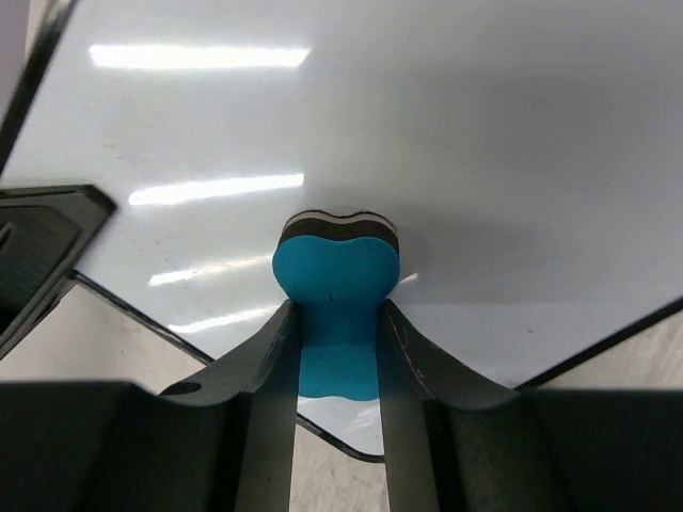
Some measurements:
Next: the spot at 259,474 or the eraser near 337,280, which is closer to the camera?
spot at 259,474

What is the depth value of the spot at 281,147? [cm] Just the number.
12.8

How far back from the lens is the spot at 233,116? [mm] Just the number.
124

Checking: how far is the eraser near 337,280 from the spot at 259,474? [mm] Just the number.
70

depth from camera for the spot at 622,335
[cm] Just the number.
15.8

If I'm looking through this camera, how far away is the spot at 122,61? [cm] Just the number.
11.8

